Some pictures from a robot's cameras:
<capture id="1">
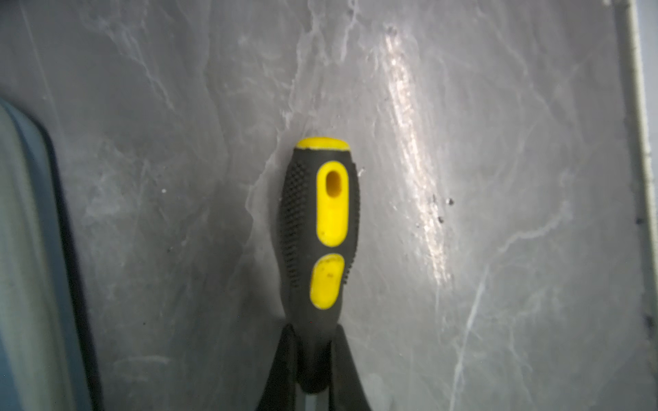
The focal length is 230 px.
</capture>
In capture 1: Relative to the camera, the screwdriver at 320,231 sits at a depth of seven centimetres.
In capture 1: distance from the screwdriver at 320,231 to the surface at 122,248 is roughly nine centimetres
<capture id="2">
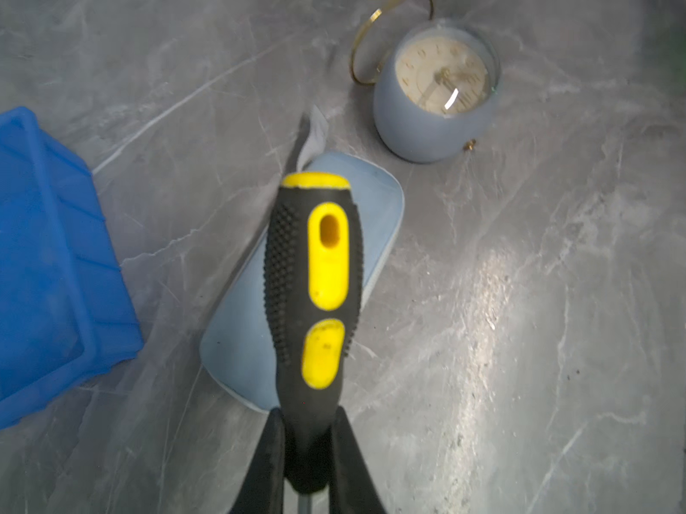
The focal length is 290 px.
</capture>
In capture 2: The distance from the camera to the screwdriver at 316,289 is six centimetres.
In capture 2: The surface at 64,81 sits twenty-eight centimetres from the camera.
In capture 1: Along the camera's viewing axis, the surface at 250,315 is ten centimetres out.
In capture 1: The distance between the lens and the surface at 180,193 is nine centimetres.
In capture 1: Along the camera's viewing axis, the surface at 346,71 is eight centimetres out.
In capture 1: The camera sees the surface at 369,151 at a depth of nine centimetres.
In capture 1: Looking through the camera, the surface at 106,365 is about ten centimetres away.
